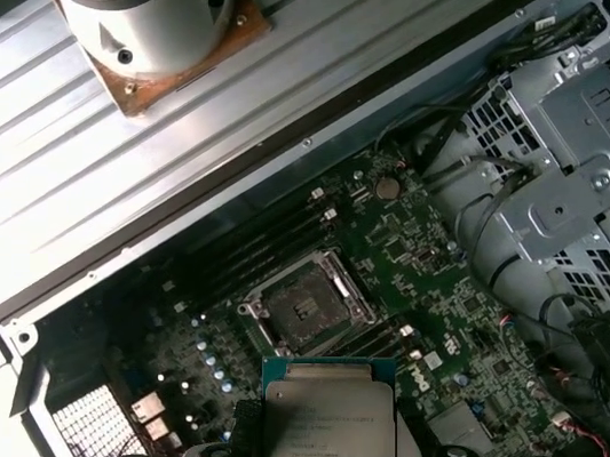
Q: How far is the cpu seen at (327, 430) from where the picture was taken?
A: Approximately 5.8 inches.
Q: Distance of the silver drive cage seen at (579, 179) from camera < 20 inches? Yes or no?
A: yes
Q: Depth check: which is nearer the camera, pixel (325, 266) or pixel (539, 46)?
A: That would be pixel (539, 46).
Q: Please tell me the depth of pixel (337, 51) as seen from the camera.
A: 16.9 inches, roughly.
